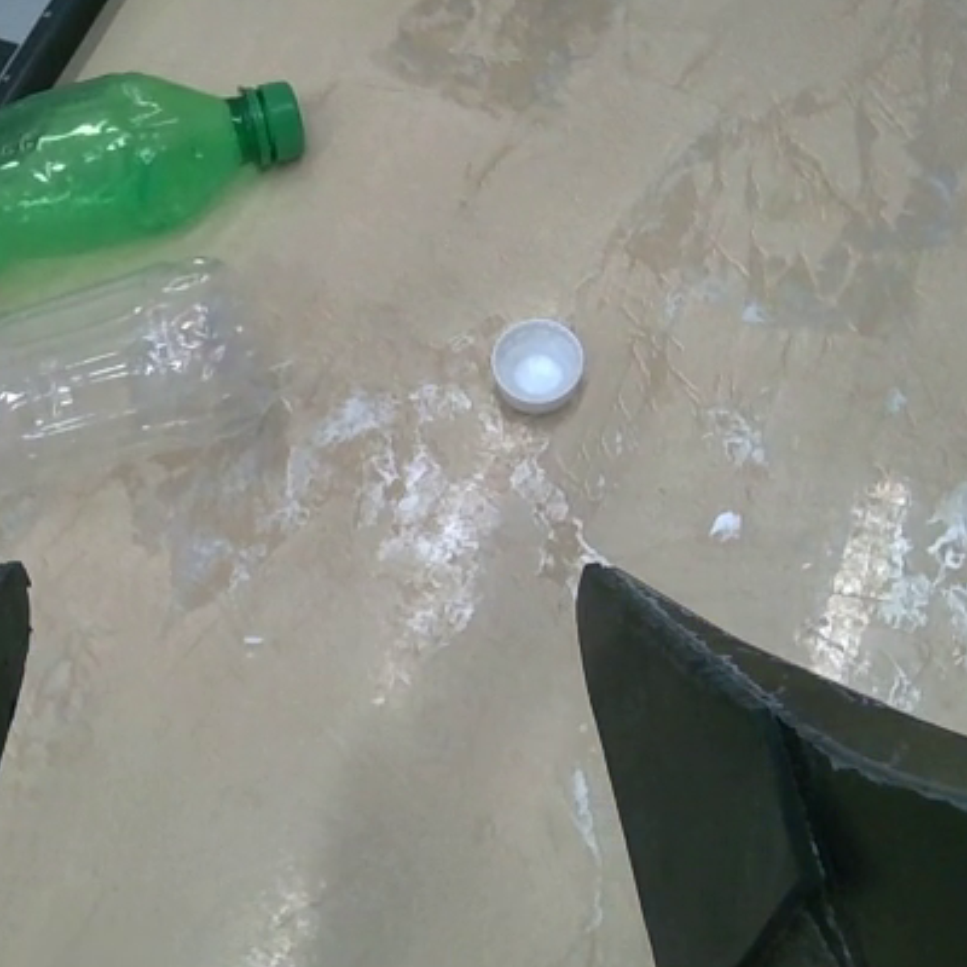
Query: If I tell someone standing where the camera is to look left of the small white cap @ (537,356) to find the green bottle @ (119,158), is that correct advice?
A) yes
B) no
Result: A
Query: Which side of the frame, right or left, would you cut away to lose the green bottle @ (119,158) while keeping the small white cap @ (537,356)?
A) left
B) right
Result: A
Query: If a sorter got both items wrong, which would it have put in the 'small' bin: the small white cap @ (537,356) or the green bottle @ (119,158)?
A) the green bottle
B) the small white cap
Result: A
